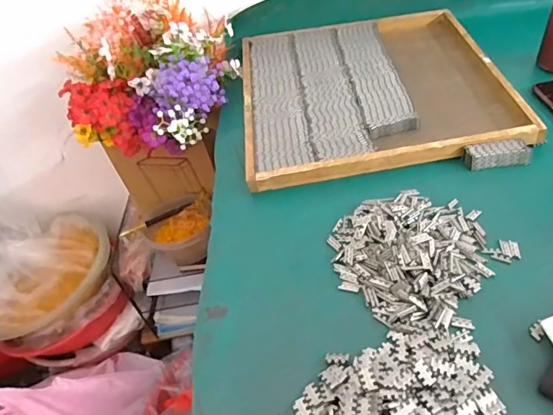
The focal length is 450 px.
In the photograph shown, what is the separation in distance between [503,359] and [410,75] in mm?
478

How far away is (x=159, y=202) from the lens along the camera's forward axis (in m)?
0.966

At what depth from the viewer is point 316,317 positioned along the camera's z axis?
0.459m

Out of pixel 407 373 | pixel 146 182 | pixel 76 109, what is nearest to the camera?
pixel 407 373

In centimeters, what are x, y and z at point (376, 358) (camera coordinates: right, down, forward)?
(9.2, 13.8, 40.5)

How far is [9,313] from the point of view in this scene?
3.021ft

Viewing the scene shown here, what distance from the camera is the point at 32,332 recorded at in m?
0.946

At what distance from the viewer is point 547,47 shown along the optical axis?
65.4 centimetres

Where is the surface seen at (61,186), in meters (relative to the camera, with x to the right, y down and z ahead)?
(-0.460, -0.049, 1.067)

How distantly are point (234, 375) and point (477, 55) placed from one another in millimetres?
606

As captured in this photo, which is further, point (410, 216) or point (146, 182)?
point (146, 182)

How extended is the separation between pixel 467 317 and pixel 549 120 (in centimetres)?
35.0

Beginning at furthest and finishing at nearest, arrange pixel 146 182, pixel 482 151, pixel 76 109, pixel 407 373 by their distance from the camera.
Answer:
pixel 146 182 > pixel 76 109 > pixel 482 151 > pixel 407 373

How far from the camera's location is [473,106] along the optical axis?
63.3 centimetres

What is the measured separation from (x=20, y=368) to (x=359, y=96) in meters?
1.101

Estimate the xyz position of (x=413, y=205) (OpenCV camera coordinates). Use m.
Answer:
(0.165, -0.002, 0.517)

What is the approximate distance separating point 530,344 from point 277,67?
56.1cm

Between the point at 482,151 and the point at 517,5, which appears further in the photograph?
the point at 517,5

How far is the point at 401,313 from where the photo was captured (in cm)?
43.0

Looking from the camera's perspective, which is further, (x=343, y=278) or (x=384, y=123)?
(x=384, y=123)

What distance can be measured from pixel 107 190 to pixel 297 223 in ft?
2.309

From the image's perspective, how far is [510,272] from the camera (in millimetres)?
447

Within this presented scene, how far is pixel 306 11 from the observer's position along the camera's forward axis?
2.738 ft
